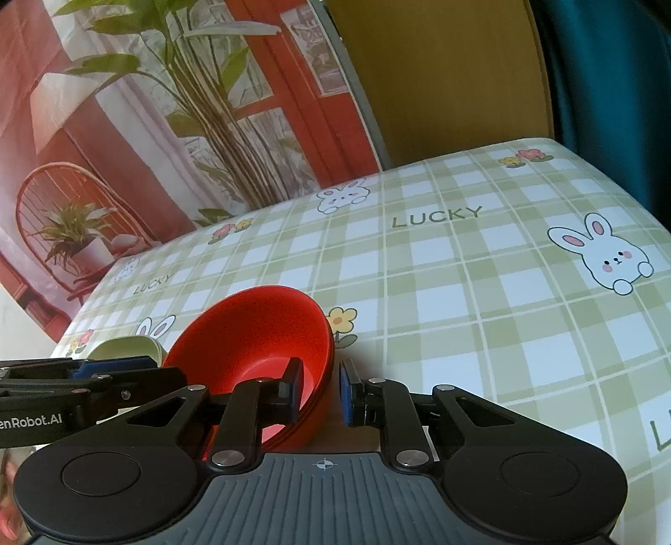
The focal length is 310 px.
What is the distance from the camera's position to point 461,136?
0.42 meters

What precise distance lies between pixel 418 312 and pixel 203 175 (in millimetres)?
469

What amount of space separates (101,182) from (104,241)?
182 mm

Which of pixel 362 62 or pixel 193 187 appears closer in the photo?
pixel 362 62

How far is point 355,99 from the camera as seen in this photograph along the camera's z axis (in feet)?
1.27

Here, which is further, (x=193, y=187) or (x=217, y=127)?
(x=193, y=187)

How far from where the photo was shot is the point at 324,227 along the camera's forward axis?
35.8cm

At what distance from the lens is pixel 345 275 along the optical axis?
0.28 m

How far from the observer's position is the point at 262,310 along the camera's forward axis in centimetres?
19.3

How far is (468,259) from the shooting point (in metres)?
0.23

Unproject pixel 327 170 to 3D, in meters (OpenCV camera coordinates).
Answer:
(0.012, -0.195, 0.480)

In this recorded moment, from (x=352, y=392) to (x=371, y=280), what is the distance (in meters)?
0.17

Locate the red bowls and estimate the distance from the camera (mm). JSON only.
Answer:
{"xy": [251, 330], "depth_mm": 199}

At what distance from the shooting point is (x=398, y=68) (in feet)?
1.18

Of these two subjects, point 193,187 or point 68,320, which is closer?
point 193,187

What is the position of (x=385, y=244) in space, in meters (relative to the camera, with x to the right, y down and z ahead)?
(0.061, -0.045, 0.291)

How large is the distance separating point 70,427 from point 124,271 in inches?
22.55

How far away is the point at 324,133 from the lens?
1.423 ft

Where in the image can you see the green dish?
[125,350]
